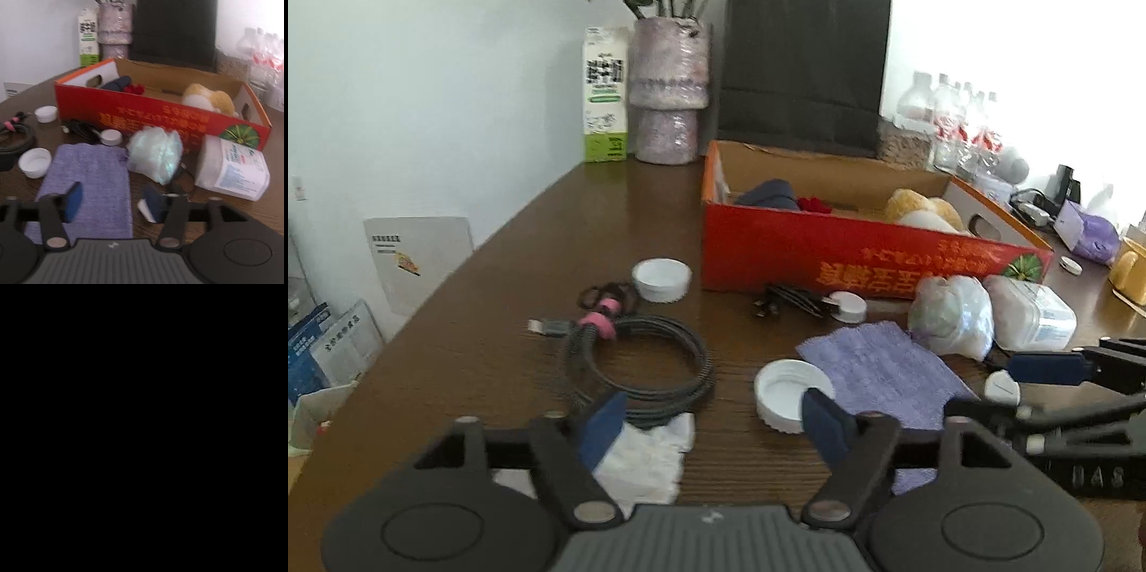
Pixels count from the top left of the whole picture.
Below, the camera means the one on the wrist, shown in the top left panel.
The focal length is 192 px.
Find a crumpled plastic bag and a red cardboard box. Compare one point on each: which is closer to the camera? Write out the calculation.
Crumpled plastic bag: pixel (154, 156), depth ≈ 19.0 cm
Red cardboard box: pixel (165, 117), depth ≈ 24.0 cm
Comparison: 19.0 < 24.0
Closer: crumpled plastic bag
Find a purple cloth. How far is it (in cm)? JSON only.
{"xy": [93, 177], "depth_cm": 21.5}
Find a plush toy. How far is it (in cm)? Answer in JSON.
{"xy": [209, 99], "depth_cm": 29.8}
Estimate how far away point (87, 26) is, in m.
0.606
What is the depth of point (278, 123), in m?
0.343
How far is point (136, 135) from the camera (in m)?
0.208
